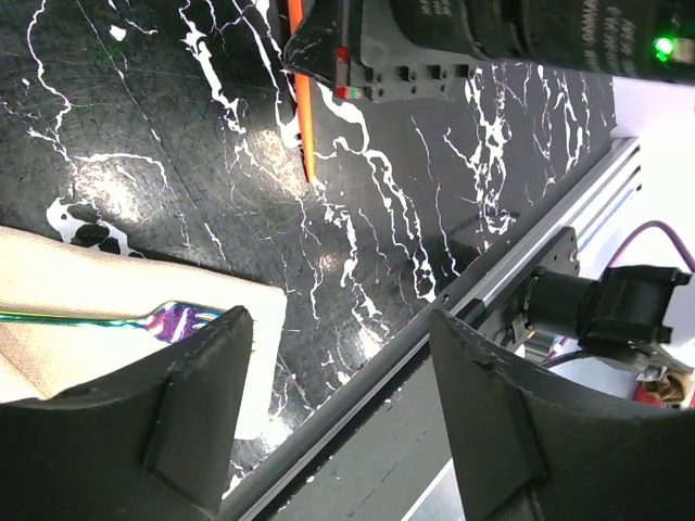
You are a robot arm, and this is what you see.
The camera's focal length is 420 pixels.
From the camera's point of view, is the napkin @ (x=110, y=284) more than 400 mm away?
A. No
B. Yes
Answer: A
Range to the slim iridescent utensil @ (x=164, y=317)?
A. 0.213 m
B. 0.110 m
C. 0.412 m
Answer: A
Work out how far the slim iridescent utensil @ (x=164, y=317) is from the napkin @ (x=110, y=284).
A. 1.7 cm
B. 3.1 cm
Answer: B
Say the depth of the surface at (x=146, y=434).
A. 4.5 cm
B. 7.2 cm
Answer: B
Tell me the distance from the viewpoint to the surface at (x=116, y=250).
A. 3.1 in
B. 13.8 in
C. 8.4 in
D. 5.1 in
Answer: C
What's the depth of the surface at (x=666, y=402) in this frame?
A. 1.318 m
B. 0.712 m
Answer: B
